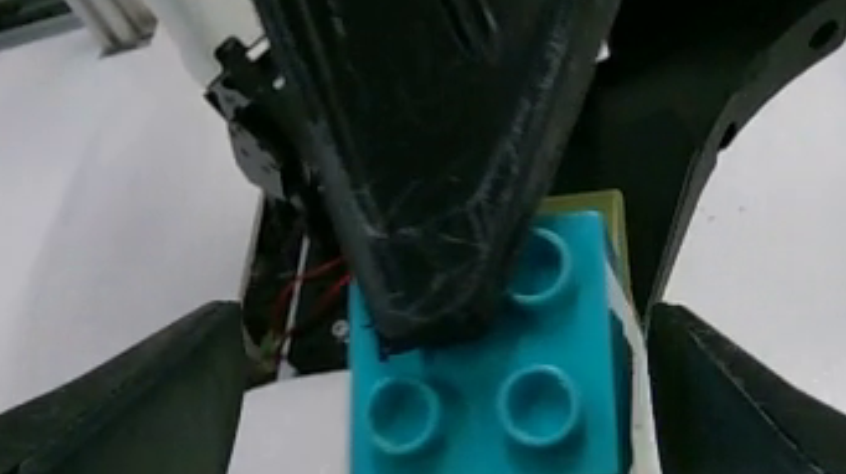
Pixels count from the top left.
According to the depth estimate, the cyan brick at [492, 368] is 112 millimeters from the camera.
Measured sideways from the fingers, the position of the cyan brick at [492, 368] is 7 millimeters to the right.
